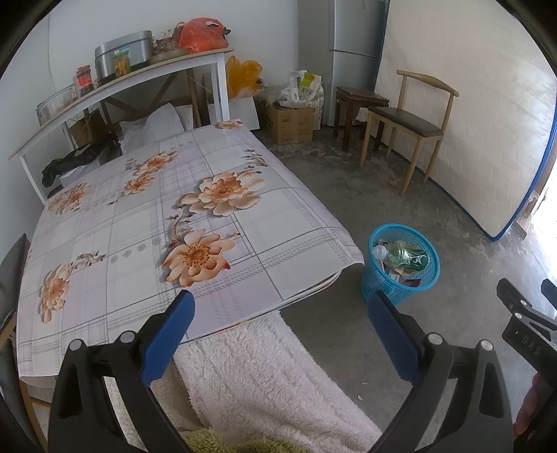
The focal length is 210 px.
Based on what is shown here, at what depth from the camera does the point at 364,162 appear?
129.8 centimetres

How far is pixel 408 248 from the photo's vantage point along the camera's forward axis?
0.571 meters

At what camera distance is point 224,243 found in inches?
9.47

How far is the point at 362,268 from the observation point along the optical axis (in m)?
0.760

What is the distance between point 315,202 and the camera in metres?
0.301

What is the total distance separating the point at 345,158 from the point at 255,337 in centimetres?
137.1

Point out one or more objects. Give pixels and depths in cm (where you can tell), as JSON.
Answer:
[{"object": "floral cloth", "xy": [150, 223], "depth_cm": 26.8}, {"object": "shelf", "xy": [115, 87]}, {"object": "white fluffy rug", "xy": [265, 380], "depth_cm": 17.0}]

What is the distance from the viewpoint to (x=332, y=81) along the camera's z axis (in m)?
1.336

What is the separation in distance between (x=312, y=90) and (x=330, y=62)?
299 mm

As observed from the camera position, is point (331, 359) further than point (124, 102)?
No

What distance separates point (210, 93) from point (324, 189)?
121.9 centimetres

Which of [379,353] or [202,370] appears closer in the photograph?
[202,370]

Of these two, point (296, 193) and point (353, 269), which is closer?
point (296, 193)

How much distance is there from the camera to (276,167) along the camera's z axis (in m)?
0.359

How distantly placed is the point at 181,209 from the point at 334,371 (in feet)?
1.908

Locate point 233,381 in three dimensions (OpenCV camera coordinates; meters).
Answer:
(-0.044, 0.141, 0.168)

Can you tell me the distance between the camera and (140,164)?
1.334 feet

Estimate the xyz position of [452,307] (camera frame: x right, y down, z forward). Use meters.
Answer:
(0.702, 0.295, 0.615)
